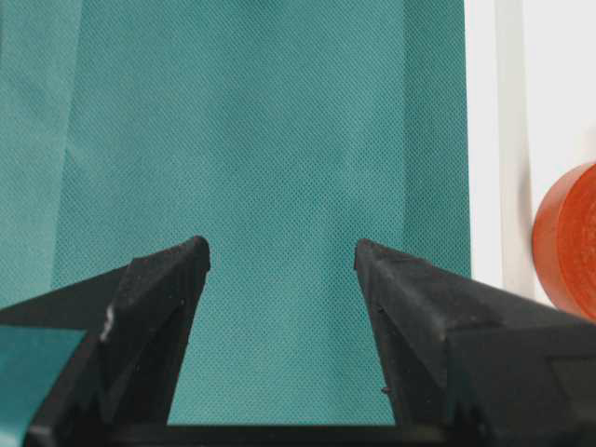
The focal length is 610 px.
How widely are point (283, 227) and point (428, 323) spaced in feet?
0.481

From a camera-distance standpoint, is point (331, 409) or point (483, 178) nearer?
point (483, 178)

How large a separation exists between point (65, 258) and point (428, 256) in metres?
0.142

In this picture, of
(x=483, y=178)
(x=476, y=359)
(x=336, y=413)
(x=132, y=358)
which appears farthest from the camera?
(x=336, y=413)

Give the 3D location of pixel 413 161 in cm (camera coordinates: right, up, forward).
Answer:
(4.9, 2.9, 24.8)

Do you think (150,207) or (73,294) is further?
(150,207)

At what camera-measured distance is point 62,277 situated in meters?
0.230

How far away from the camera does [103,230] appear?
233 mm

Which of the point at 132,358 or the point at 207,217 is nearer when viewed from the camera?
the point at 132,358

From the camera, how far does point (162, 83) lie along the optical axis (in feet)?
0.792

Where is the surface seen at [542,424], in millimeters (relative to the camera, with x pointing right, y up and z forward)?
(32, -25, 78)

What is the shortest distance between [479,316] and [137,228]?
0.168m

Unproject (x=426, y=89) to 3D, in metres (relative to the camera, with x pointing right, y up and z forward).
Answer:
(0.055, 0.059, 0.251)

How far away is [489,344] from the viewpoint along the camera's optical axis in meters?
0.083

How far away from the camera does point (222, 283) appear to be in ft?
0.773

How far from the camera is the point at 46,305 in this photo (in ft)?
0.321

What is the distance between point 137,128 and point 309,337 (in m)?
0.106

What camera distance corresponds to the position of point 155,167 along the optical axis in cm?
23.8

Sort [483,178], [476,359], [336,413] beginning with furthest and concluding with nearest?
1. [336,413]
2. [483,178]
3. [476,359]

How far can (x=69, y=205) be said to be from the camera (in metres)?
0.233

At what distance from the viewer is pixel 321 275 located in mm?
240

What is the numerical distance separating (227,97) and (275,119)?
0.021 m
